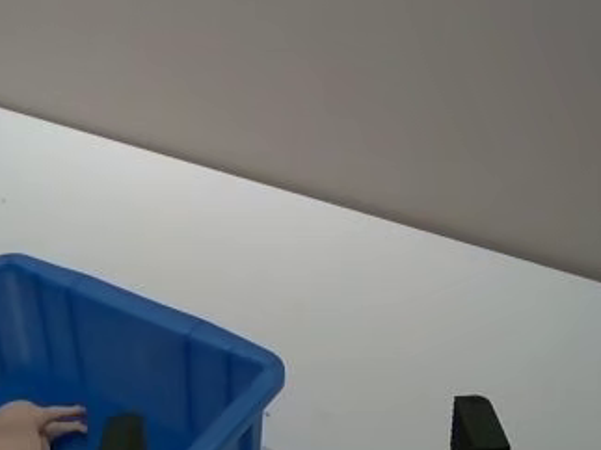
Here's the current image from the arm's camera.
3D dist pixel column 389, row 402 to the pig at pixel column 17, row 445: 19.8 cm
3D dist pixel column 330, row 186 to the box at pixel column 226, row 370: 29.3 cm
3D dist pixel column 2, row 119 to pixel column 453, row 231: 45.2 cm
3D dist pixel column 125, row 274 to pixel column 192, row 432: 16.8 cm
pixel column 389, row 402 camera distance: 41.1 cm
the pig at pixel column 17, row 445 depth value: 32.9 cm
